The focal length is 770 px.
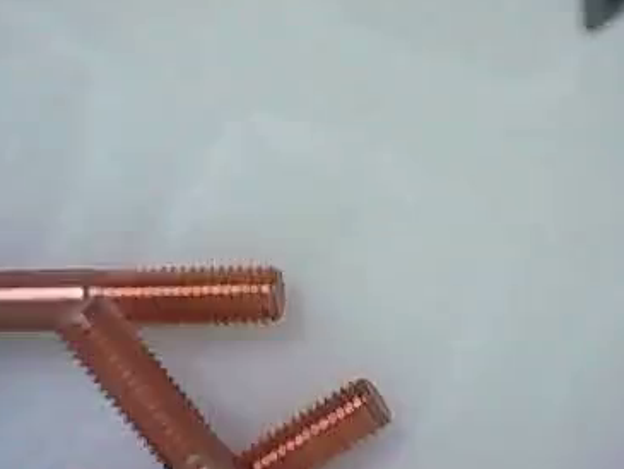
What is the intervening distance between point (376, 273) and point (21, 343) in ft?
0.400

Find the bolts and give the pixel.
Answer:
(110, 350)

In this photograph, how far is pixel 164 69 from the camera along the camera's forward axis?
27.1 centimetres

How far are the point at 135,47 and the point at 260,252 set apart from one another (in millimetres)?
85

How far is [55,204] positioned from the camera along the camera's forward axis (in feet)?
0.874

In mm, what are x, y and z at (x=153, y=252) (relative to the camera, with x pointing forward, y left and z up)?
(267, 55, -6)

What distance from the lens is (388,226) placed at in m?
0.271

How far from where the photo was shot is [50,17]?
0.269 metres

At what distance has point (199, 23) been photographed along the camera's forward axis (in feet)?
0.892

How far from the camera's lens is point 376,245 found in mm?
270

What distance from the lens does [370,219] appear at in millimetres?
271

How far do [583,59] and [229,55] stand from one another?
127mm

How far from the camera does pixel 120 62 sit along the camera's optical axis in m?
0.270

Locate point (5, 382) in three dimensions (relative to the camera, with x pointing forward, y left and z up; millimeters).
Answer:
(262, 102, -49)

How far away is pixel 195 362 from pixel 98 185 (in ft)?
0.228
